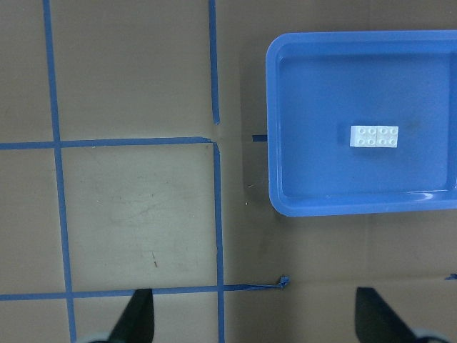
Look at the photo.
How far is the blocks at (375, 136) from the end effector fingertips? Looks like 16.2 inches.
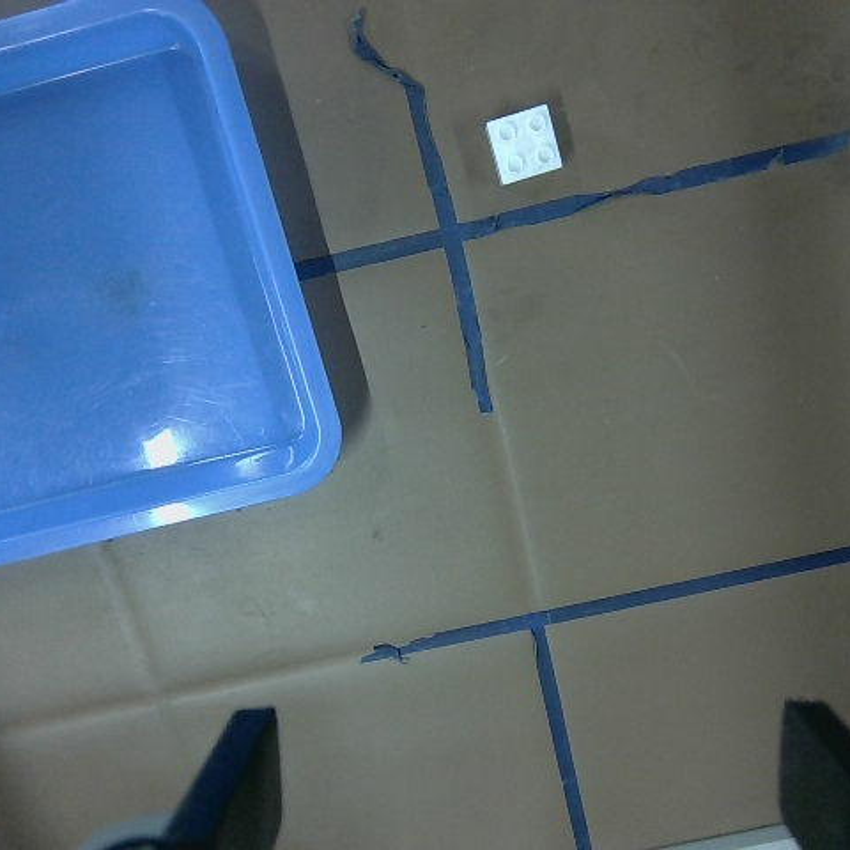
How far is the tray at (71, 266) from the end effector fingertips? Looks like 15.5 inches.
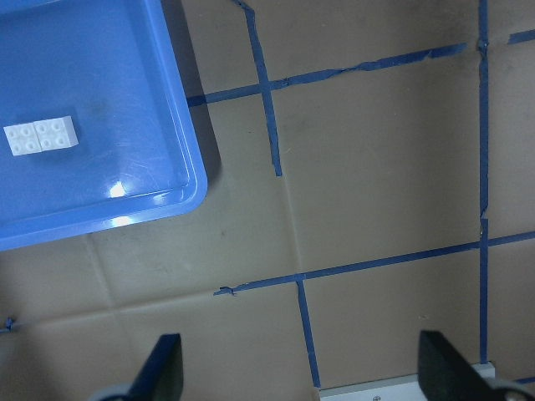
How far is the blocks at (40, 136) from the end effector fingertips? Looks like 15.1 inches.
